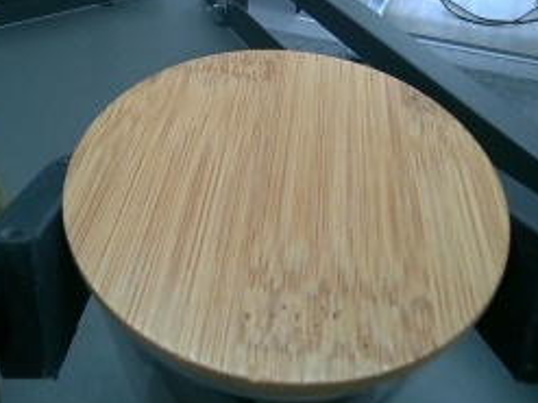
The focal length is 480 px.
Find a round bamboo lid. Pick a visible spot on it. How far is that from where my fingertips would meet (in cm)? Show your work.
Where the fingertips would meet: at (258, 179), depth ≈ 11.2 cm
Round bamboo lid: at (284, 201), depth ≈ 7.1 cm
Forward = object depth − fingertip depth = 7.1 − 11.2 = -4.1 cm
Right of the fingertips ≈ 0.1 cm
Down from the fingertips ≈ 0.1 cm
Distance = √(forward² + right² + down²) = √((-4.1)² + 0.1² + 0.1²) = 4.1 cm
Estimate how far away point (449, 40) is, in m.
1.583
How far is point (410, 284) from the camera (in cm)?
6.1
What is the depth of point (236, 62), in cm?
9.7
